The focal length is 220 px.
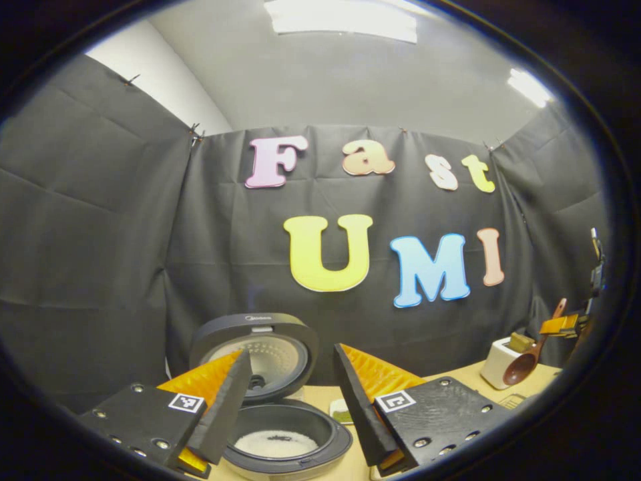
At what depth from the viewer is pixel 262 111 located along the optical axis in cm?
235.0

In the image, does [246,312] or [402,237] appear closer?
[246,312]

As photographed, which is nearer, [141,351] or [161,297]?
[141,351]

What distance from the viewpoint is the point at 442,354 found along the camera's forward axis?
0.747 m

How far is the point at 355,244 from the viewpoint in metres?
0.877

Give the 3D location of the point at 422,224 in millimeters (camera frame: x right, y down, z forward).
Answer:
(481, -82, 912)

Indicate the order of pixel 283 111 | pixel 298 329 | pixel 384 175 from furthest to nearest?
pixel 283 111 > pixel 384 175 > pixel 298 329

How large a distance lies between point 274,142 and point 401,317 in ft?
3.975

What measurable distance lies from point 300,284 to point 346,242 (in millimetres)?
279

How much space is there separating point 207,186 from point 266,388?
3.521 ft

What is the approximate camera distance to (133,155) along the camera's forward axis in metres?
0.610

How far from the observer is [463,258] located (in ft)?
2.840

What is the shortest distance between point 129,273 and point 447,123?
10.994 feet

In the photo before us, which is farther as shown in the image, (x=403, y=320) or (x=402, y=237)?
(x=402, y=237)

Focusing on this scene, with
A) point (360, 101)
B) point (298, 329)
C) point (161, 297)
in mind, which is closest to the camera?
point (298, 329)

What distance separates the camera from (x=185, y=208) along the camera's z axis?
921 millimetres

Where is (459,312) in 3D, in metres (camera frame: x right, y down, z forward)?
(0.671, 0.372, 0.797)

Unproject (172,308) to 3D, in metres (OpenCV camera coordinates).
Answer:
(-0.664, 0.362, 0.756)

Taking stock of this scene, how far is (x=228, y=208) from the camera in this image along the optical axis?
950 mm

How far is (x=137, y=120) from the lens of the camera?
57.9 cm

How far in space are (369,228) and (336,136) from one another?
2.213 ft

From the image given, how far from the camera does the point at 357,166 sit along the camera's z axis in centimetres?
103.6

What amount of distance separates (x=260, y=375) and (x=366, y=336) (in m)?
0.549
